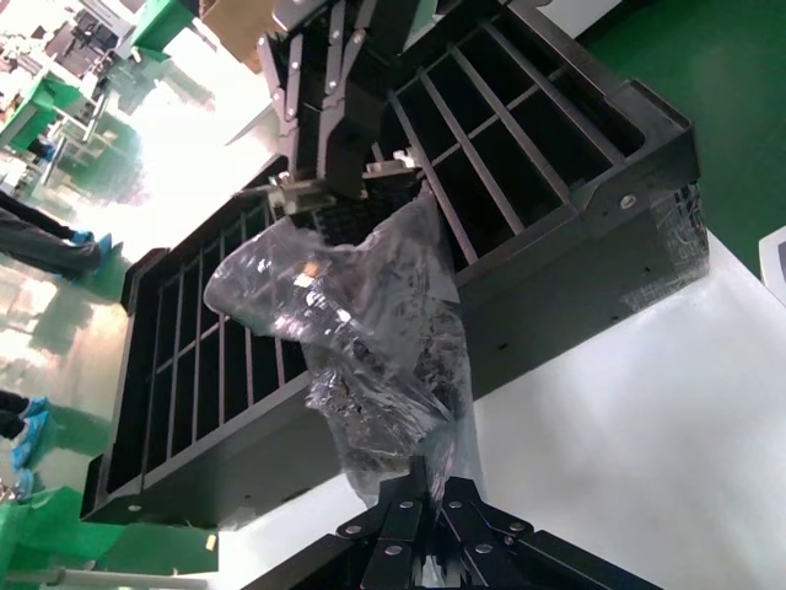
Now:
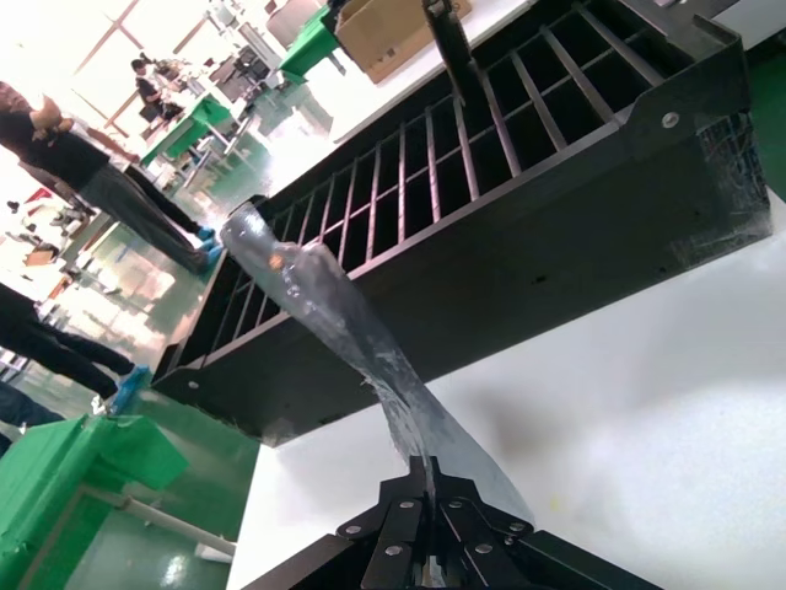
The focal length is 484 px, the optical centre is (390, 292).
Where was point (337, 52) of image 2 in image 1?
[196, 21]
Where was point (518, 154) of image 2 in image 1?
[458, 212]
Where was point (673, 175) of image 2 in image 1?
[628, 243]
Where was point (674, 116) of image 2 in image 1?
[632, 198]
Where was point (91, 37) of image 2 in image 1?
out of view
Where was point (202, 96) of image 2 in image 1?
[40, 75]
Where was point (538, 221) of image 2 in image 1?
[499, 302]
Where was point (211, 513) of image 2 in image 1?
[158, 546]
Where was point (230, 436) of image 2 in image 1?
hidden
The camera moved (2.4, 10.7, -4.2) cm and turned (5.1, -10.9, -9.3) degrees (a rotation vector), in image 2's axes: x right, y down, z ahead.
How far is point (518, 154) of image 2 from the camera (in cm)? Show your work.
Same point in image 1: (458, 212)
Lens distortion: small
Corrected for the turn = (458, 212) rotated by (-5.1, 10.9, 9.3) degrees = (563, 273)
Parallax in y = 273 − 154 = 119 px
Pixels from centre = 273 − 292 = -19 px
Depth = (focal length × move down − pixels from centre × move ahead) / parallax = (484 × 10.7 − (-19) × (-4.2)) / 119 = (5178.8 − 79.8) / 119 = 5099 / 119 = 42.8 cm
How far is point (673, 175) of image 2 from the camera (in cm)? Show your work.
Same point in image 1: (628, 243)
Lens distortion: small
Corrected for the turn = (628, 243) rotated by (-5.1, 10.9, 9.3) degrees = (757, 335)
Parallax in y = 335 − 175 = 160 px
Pixels from centre = 335 − 292 = 43 px
Depth = (focal length × move down − pixels from centre × move ahead) / parallax = (484 × 10.7 − 43 × (-4.2)) / 160 = (5178.8 − (-180.6)) / 160 = 5359.4 / 160 = 33.5 cm
